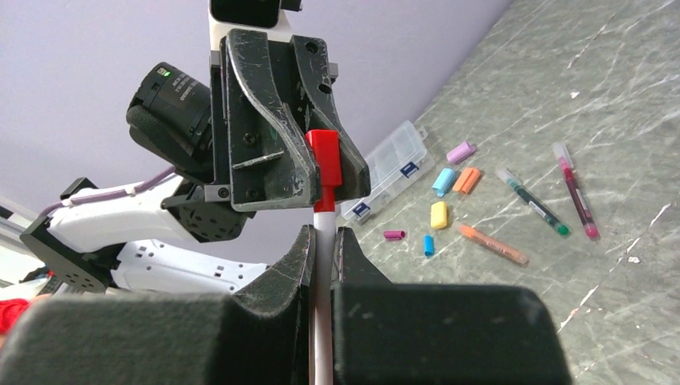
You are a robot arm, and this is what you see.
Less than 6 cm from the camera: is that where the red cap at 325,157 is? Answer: Nope.
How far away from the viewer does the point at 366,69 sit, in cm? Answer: 72.7 cm.
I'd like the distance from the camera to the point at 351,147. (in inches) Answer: 5.7 in.
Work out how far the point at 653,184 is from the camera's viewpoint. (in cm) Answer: 33.3 cm.
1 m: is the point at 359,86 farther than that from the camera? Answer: Nope.
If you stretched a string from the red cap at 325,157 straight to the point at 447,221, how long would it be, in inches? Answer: 15.8 in.
